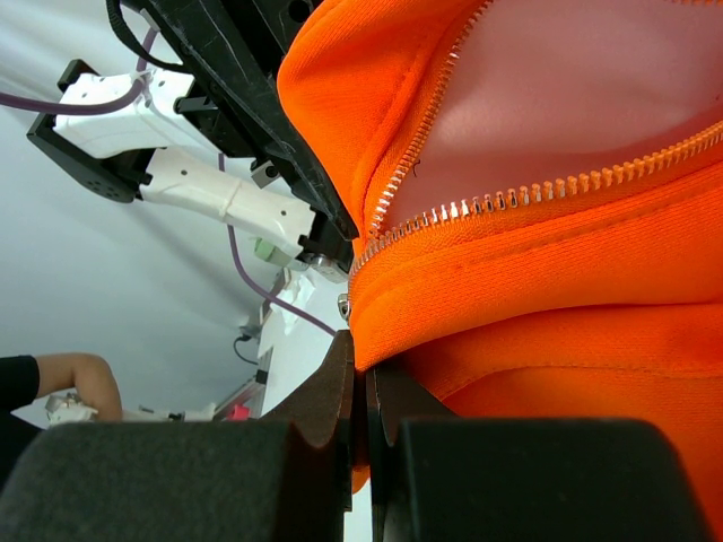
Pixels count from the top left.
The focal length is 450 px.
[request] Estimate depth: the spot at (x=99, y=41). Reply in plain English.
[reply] From the viewpoint of this photo, the spot at (x=99, y=41) is 73.5 cm away.
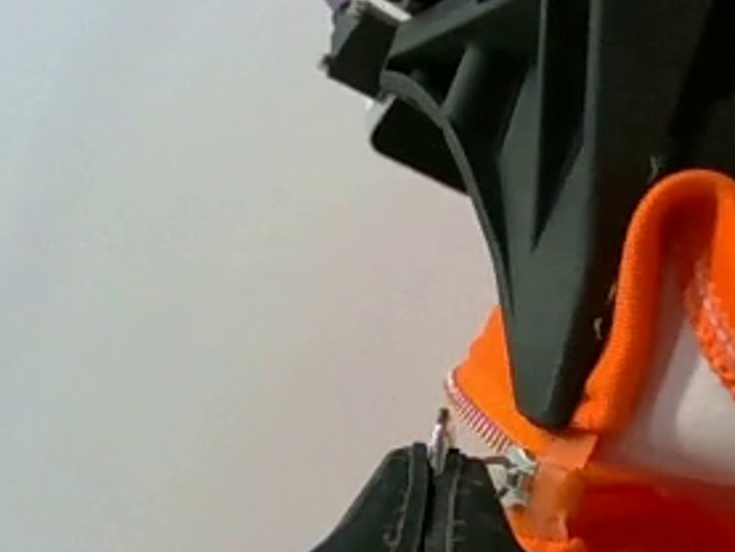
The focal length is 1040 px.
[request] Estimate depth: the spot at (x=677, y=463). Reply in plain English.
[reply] From the viewpoint of this photo, the spot at (x=677, y=463) is 15.3 cm away.
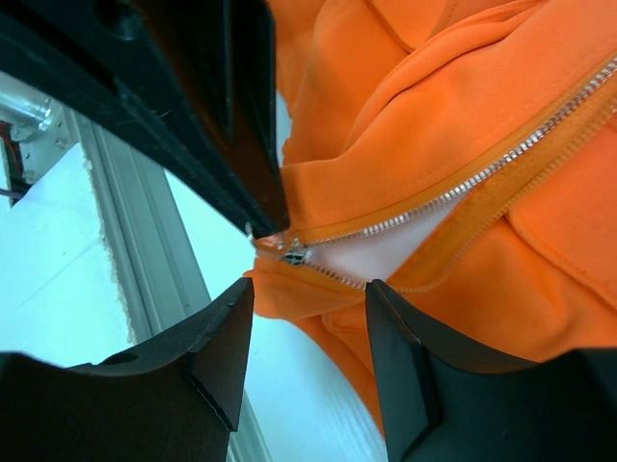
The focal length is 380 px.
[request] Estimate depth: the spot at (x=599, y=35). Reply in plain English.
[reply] From the viewpoint of this photo, the spot at (x=599, y=35) is 14.1 cm away.
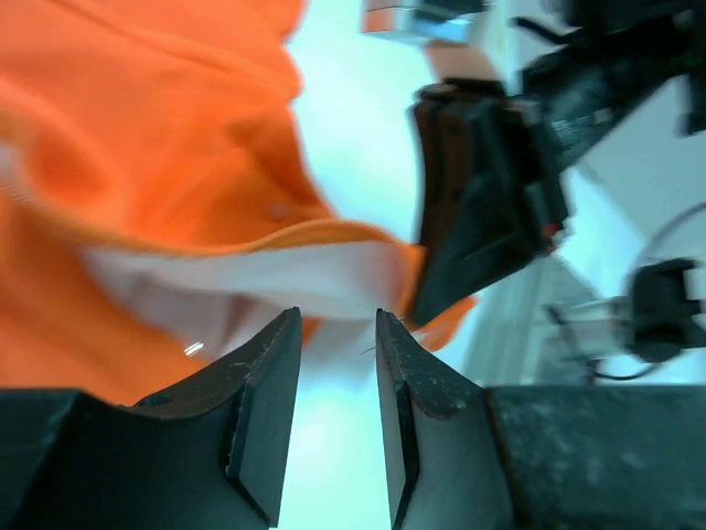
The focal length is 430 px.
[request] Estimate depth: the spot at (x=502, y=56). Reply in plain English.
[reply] From the viewpoint of this photo, the spot at (x=502, y=56) is 19.8 cm away.
